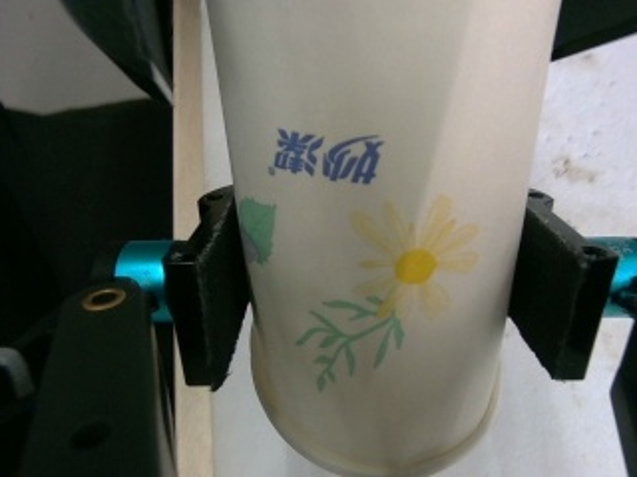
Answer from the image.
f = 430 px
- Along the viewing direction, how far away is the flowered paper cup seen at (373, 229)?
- about 70mm
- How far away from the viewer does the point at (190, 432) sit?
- about 162mm
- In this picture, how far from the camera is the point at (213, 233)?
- about 84mm
